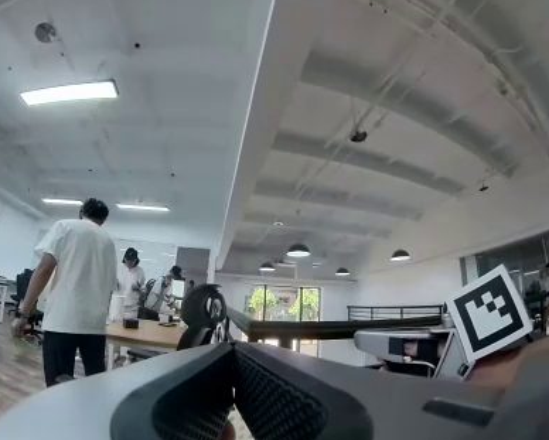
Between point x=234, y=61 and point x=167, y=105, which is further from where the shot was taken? Point x=167, y=105.
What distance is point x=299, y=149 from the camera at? 3.74 m.
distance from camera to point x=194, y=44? 1.98 m.
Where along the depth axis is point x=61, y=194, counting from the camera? 4.27 m.
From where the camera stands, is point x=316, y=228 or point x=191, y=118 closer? Point x=191, y=118.
